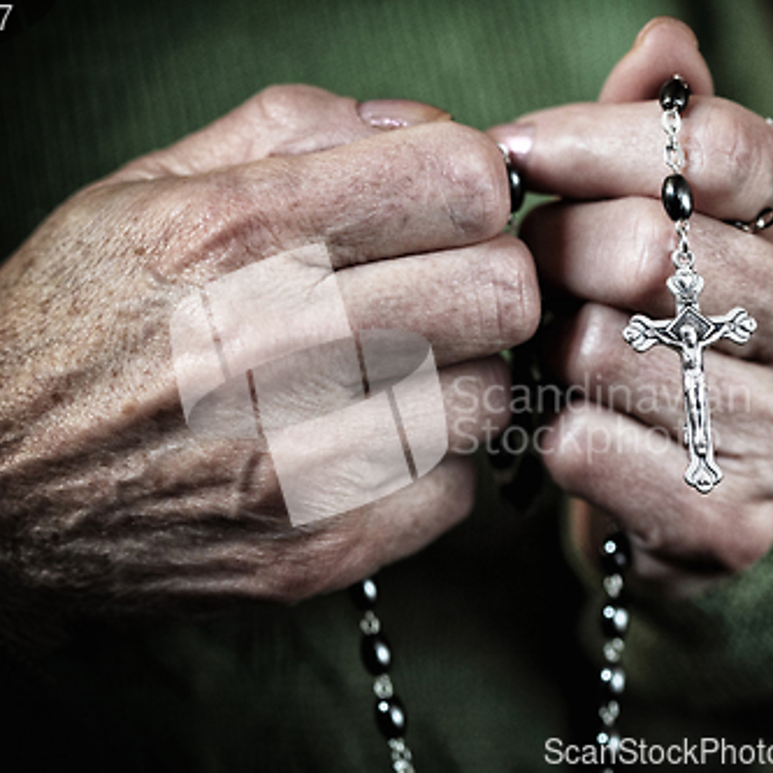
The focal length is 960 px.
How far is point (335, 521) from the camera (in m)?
0.200
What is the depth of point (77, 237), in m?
0.194
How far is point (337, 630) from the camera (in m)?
0.258
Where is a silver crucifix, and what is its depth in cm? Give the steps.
Location: (692, 363)
Endpoints: (683, 268), (704, 493)
Apparent size = sqrt((704 - 683)^2 + (493 - 268)^2) = 226 px
Physical size: about 4.4 cm
Depth = focal length * physical size / apparent size = 960 * 4.4 / 226 = 18.7 cm
